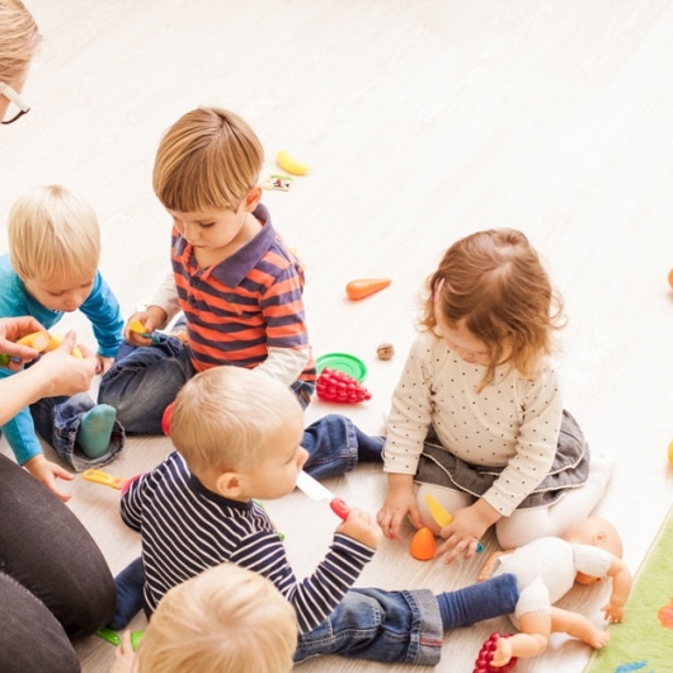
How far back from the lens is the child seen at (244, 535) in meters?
Approx. 2.38m
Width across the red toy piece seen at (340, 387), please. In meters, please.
Approx. 0.05m
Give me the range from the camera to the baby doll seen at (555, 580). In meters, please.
Approx. 2.54m
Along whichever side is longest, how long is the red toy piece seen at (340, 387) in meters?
Approx. 0.10m
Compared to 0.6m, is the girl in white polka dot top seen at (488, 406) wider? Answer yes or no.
No
